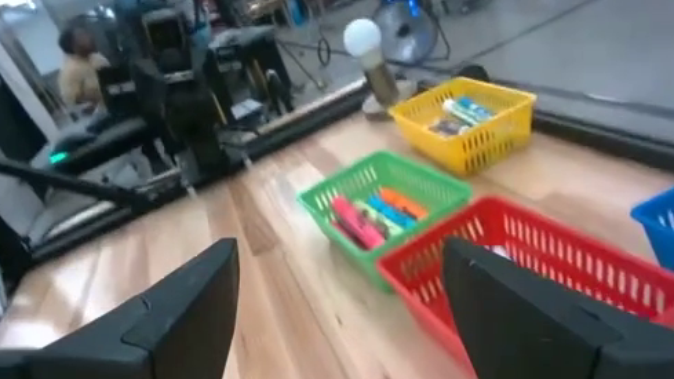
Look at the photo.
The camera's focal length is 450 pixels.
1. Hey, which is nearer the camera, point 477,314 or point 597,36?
point 477,314
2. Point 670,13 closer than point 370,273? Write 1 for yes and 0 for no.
0
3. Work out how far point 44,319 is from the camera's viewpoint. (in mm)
548
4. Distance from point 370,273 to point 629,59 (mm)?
2833
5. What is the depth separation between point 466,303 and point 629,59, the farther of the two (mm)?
2487
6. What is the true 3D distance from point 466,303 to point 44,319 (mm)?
625
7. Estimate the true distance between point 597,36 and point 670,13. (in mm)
417
